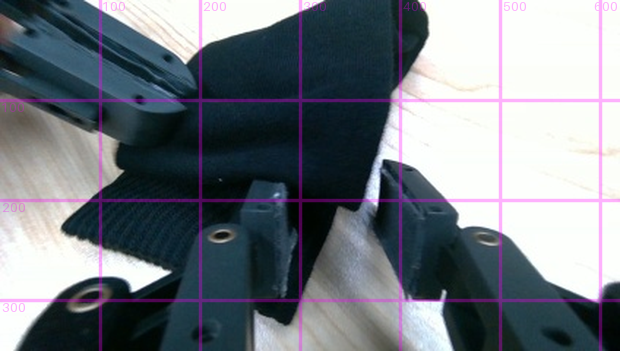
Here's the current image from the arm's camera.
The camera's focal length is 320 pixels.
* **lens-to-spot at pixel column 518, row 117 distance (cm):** 12.9
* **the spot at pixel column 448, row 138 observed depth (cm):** 12.6
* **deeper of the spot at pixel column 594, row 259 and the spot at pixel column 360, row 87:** spot at pixel column 594, row 259
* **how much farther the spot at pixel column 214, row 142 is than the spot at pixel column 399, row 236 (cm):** 2.6
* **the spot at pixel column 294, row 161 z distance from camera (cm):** 8.7
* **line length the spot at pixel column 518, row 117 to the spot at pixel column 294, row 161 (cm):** 10.0
